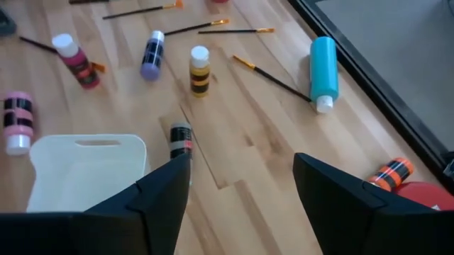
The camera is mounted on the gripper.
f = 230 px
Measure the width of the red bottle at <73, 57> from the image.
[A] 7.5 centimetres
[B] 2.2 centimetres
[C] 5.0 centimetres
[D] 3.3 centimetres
D
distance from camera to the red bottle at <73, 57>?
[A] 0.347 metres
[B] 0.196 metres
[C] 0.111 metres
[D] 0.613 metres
A
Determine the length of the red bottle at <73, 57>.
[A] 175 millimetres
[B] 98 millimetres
B
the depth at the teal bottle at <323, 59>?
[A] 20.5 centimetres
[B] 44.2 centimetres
B
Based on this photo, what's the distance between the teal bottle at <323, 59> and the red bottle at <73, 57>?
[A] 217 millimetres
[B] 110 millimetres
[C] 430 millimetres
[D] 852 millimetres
C
